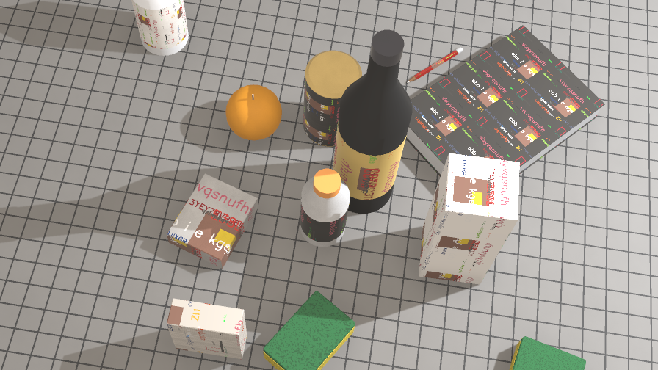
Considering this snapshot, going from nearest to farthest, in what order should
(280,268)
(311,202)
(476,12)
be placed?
(311,202), (280,268), (476,12)

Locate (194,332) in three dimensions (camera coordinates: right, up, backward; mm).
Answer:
(-139, -153, -917)

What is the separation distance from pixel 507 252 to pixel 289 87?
1.139 ft

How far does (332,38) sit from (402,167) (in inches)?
8.31

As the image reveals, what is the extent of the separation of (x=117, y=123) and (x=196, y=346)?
0.317m

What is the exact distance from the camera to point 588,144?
3.715ft

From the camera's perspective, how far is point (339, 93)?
3.298 ft

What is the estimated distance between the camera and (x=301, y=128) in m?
1.123

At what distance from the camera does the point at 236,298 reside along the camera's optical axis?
1.019m

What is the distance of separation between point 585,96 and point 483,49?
0.152m

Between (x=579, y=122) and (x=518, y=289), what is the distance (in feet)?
0.760

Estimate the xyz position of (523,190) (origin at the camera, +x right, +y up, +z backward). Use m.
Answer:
(0.241, -0.007, -1.099)

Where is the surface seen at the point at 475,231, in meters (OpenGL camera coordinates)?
(0.151, -0.048, -0.909)

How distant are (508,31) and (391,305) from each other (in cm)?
42.8

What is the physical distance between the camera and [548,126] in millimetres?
1104

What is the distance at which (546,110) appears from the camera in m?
1.115

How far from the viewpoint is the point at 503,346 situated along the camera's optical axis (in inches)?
39.73

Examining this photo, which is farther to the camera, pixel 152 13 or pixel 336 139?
pixel 152 13

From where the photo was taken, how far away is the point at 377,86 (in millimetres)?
861

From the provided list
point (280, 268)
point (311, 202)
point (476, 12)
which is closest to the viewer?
point (311, 202)

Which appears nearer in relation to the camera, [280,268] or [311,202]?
[311,202]

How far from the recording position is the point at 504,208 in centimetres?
87.7
